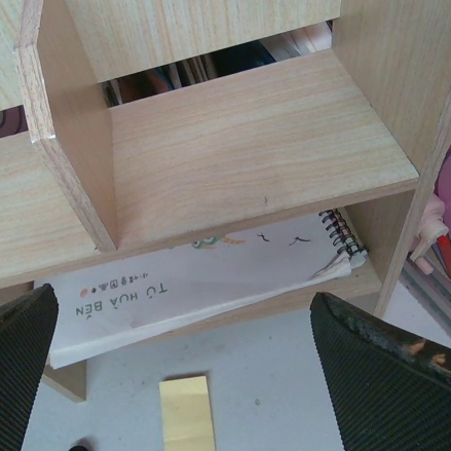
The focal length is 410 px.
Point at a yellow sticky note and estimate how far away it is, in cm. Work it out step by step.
Location: (185, 396)
Opposite edges: (163, 420), (211, 414)
Span in pixels = √((211 - 163)² + (420 - 414)²) = 48 px
True span ≈ 5.1 cm
Distance from the camera = focal length × true span / span in pixels = 410 × 5.1 / 48 = 43.6 cm
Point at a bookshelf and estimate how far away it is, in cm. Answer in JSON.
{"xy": [347, 125], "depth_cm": 26.5}
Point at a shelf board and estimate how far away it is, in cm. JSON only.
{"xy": [278, 141], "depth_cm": 27.0}
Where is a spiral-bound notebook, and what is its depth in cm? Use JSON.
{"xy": [117, 303], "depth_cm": 35.6}
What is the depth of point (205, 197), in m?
0.254
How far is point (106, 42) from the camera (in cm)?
27.9
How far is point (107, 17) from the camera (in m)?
0.266
